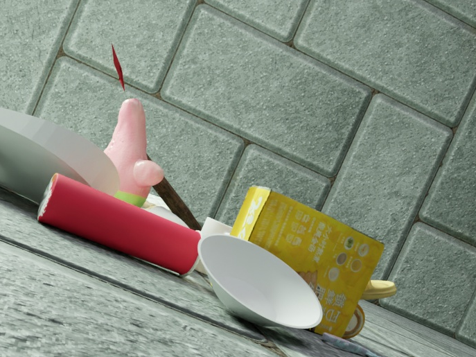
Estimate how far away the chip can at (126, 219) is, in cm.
86.6
